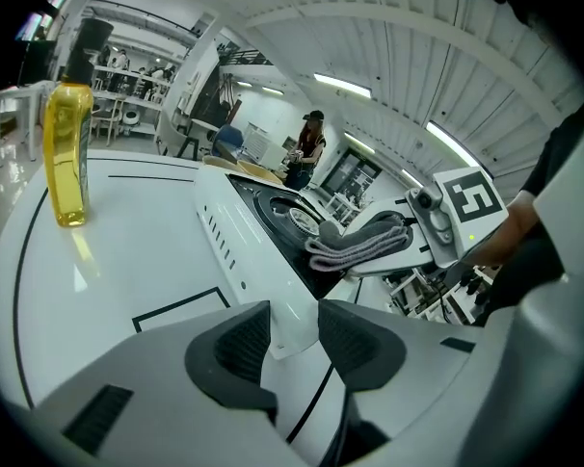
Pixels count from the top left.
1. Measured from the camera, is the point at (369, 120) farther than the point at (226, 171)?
yes
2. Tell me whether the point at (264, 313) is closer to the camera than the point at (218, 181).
yes
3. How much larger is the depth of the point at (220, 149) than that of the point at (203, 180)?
about 111.1 centimeters
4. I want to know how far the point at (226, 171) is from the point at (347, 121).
about 595.5 centimeters
